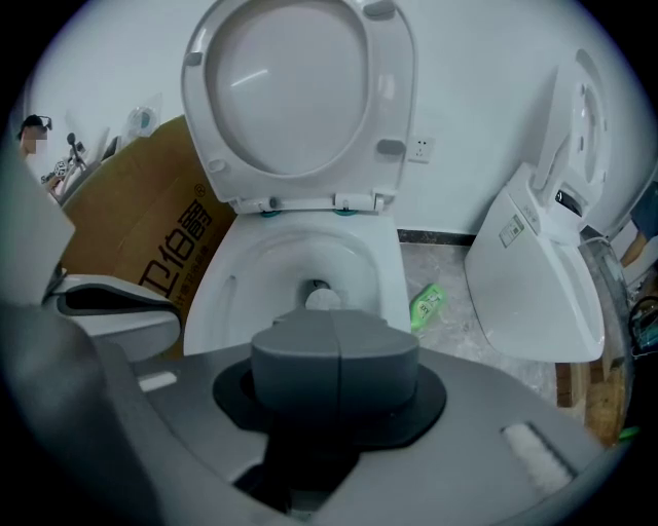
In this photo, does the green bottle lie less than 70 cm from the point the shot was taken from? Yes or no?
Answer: yes
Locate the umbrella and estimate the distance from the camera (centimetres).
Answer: I don't see any umbrella in this image.
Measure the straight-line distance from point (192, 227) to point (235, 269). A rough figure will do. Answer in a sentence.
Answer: It comes to 17 cm.
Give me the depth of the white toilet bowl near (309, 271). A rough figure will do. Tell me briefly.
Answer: Around 41 cm.
